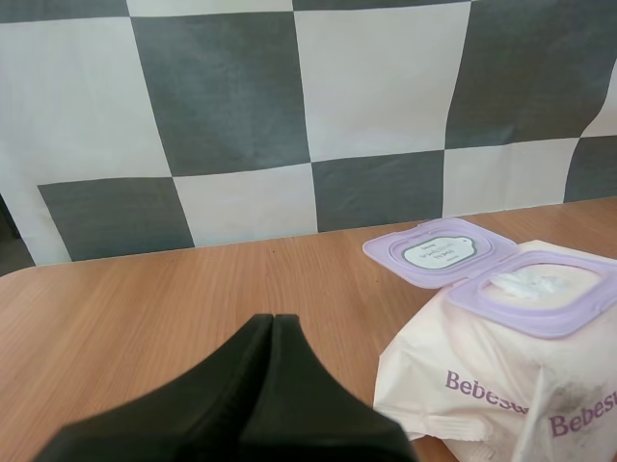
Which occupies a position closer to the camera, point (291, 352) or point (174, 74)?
point (291, 352)

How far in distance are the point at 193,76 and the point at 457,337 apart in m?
0.331

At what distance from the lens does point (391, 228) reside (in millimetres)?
447

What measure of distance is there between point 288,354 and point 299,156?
0.342 metres

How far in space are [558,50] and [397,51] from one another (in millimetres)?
152

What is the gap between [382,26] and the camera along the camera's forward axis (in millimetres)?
338

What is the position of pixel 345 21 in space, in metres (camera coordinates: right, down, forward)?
(0.027, -0.191, 0.339)

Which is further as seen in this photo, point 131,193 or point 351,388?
point 131,193

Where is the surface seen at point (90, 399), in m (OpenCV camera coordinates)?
(-0.166, 0.125, 0.273)

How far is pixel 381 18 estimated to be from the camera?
1.094 ft

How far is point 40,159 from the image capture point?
1.309 ft

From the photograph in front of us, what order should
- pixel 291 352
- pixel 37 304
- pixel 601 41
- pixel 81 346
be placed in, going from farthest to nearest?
pixel 37 304 → pixel 601 41 → pixel 81 346 → pixel 291 352

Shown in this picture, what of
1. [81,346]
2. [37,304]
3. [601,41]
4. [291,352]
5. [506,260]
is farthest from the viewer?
[37,304]

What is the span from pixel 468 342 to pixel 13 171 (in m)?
0.477

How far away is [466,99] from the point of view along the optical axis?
1.264 feet

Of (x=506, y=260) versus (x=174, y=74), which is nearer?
(x=506, y=260)

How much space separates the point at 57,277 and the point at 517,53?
0.538 metres

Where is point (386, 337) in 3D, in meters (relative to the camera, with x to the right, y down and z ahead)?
(0.056, 0.086, 0.299)

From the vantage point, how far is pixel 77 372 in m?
0.298

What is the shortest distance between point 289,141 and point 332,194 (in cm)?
7.9

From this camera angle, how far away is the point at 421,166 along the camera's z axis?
0.433 metres

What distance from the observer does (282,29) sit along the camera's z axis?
350 mm

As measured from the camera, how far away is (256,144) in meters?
0.404
